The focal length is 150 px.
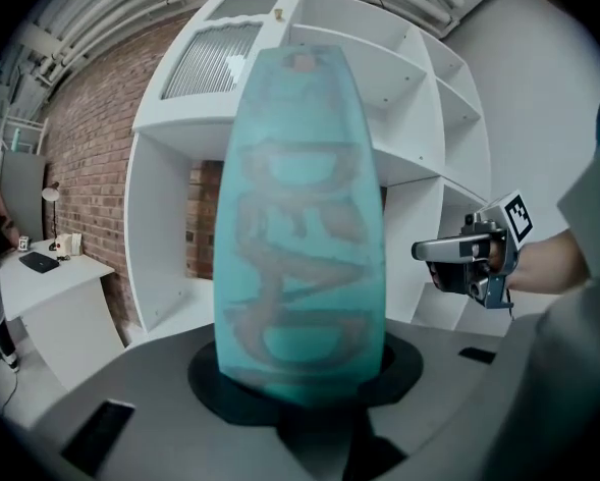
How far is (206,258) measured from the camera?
0.57 m

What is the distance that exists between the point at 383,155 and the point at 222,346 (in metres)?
0.36

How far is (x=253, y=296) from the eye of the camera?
0.07 meters

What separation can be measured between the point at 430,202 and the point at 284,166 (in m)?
0.40

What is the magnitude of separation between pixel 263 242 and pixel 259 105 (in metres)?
0.09

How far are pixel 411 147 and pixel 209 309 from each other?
0.84 metres

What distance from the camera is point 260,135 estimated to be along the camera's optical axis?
0.08 metres

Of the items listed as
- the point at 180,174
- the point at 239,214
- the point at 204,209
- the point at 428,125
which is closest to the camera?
the point at 239,214

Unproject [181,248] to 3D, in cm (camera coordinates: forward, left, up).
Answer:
(46.4, 41.1, -2.8)

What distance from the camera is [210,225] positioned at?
55.0 cm

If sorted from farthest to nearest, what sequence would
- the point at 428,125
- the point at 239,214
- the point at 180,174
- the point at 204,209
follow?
the point at 204,209
the point at 180,174
the point at 428,125
the point at 239,214

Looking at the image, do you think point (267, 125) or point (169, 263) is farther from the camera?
point (169, 263)

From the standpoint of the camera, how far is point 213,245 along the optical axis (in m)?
0.57

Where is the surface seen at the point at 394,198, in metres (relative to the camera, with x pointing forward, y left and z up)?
(0.452, -0.314, 0.140)

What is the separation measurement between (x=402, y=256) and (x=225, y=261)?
1.521ft

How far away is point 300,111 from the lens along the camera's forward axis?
0.265ft

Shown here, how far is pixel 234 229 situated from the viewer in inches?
2.90

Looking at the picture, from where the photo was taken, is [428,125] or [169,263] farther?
[169,263]

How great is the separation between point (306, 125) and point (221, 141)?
323 millimetres

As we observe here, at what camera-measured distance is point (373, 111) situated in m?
0.45

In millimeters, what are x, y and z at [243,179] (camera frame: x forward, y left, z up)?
(77, 30, 32)

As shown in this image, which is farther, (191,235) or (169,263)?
(191,235)

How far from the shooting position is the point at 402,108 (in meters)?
0.35
